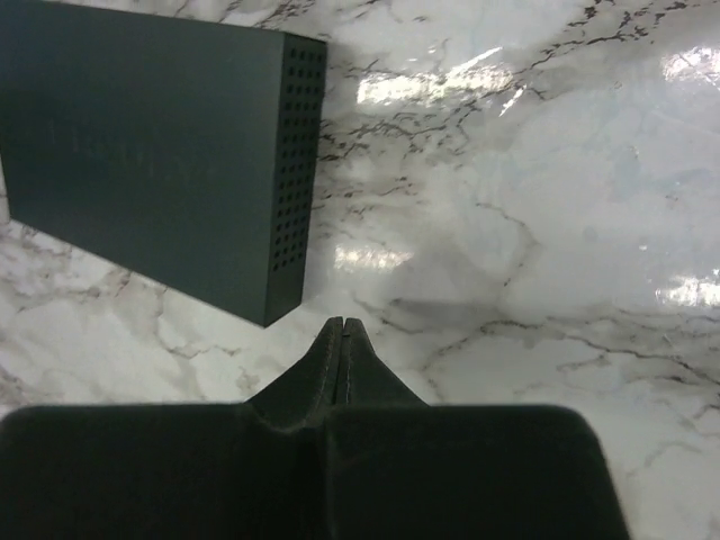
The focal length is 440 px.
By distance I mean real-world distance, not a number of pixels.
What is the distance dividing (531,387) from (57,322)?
282mm

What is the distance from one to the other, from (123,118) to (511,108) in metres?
0.137

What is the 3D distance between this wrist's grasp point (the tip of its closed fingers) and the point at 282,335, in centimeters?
5.4

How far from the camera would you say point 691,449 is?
13.3 cm

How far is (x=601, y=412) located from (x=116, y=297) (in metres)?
0.237

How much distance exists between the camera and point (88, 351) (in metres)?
0.272

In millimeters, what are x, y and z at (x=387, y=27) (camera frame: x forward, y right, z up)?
(136, 8, 76)

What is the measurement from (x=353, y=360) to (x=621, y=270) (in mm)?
83

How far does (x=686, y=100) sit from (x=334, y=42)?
10.2 cm

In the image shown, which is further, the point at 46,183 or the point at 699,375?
the point at 46,183

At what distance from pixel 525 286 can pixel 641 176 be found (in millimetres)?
45

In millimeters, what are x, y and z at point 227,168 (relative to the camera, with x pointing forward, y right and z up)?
(148, -45, 35)

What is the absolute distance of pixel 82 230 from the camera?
194 mm

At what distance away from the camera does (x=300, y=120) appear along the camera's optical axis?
0.472 feet

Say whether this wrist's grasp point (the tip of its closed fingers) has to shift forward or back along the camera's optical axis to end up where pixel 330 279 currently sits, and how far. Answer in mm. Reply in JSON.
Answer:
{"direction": "forward", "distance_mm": 25}

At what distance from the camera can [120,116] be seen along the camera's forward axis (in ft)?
0.533

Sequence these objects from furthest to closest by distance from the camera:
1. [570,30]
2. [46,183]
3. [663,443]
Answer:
[46,183]
[663,443]
[570,30]

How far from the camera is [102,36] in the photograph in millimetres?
154

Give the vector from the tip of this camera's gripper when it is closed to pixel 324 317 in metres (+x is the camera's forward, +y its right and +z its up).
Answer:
(0.032, -0.010, 0.001)

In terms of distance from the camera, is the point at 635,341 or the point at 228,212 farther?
the point at 228,212

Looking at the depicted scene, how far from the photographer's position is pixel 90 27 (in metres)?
0.156

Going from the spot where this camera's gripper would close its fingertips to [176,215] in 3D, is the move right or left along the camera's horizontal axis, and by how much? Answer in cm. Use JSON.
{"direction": "left", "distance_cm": 6.4}

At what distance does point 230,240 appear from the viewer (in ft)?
0.516

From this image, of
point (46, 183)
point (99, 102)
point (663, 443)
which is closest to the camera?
point (663, 443)

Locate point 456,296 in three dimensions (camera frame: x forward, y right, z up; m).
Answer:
(0.153, 0.032, -0.008)

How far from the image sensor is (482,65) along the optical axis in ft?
0.418
